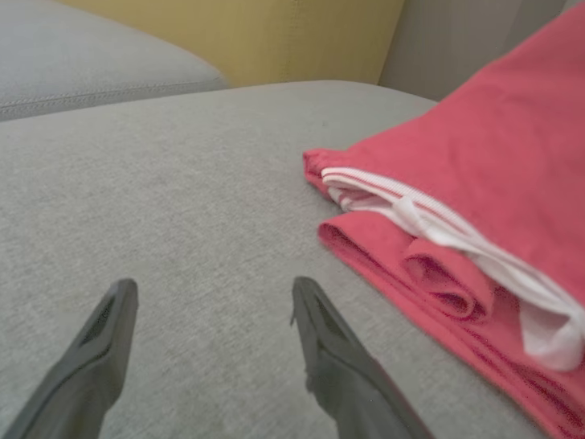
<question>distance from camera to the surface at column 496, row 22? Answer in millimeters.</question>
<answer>Looks like 758 millimeters.</answer>
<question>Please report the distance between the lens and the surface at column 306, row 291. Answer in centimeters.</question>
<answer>Estimated at 10.1 centimeters.</answer>
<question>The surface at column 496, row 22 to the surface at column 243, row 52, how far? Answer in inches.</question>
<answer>Around 16.9 inches.</answer>
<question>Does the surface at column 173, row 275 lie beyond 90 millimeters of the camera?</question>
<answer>yes</answer>
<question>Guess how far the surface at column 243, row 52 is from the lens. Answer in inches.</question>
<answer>I'd estimate 27.4 inches.</answer>
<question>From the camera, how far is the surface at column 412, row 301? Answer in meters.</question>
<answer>The camera is 0.169 meters from the surface at column 412, row 301.</answer>
